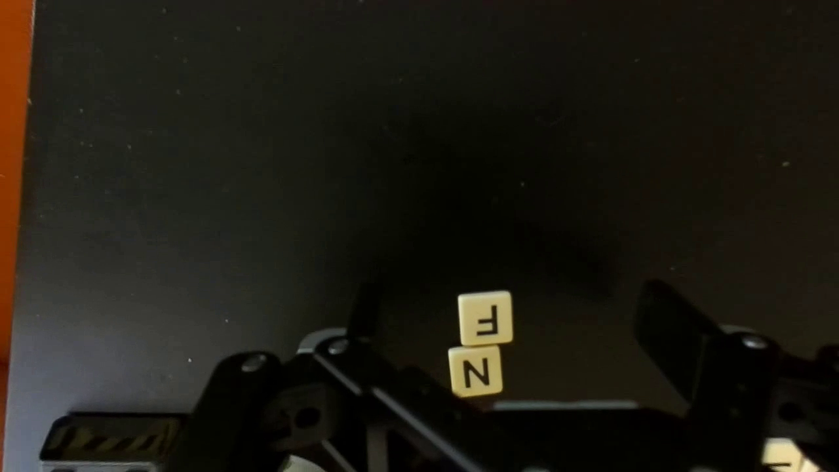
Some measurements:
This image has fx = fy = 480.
<question>Set the gripper width for the pale small block at (485,309): how wide is it in mm? No need to be exact. Leave out the unit.</question>
<answer>20</answer>
